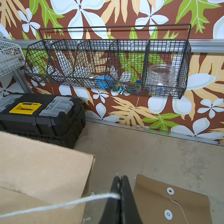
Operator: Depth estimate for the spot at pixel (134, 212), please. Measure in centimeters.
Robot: 6.2 cm
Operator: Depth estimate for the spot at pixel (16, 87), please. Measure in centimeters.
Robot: 76.7 cm
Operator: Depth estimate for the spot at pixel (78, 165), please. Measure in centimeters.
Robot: 12.4 cm
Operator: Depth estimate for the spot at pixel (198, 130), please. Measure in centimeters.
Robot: 57.6 cm
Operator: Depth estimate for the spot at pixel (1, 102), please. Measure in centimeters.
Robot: 63.0 cm
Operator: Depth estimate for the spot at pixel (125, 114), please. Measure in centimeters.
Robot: 67.5 cm
